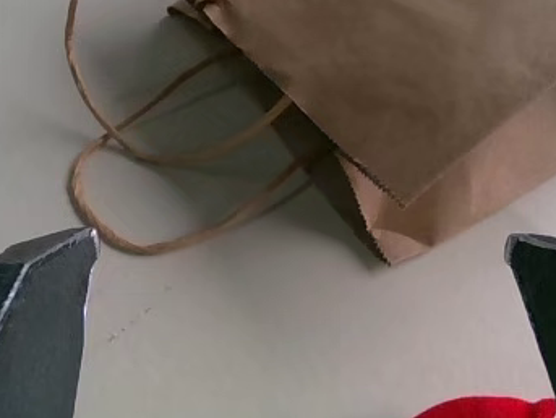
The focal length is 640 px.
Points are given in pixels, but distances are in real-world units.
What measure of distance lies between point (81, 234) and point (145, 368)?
141 millimetres

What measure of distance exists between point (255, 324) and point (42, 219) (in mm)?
102

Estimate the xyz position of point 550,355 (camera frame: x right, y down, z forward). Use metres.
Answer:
(0.040, 0.021, 0.095)

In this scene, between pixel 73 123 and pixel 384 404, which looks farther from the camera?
pixel 73 123

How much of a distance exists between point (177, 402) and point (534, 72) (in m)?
0.164

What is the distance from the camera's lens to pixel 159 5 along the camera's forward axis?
13.59 inches

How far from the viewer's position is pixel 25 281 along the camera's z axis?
0.246 ft

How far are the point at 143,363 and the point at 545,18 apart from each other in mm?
186

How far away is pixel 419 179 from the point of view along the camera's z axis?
0.694ft

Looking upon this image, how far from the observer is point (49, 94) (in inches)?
12.01

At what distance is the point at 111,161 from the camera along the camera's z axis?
28.1cm

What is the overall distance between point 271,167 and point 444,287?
89 millimetres

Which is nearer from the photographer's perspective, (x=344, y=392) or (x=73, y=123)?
(x=344, y=392)

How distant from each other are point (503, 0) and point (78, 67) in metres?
0.201

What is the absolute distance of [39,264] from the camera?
0.079m

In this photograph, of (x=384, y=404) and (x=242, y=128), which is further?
(x=242, y=128)

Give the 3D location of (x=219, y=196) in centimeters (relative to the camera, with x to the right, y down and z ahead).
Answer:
(-2.5, -0.5, 26.9)

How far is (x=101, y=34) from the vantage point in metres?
0.329

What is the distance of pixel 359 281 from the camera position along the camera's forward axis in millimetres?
242

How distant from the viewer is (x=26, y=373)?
0.237ft

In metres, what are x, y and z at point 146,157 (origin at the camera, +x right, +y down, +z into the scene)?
(-0.058, -0.023, 0.279)
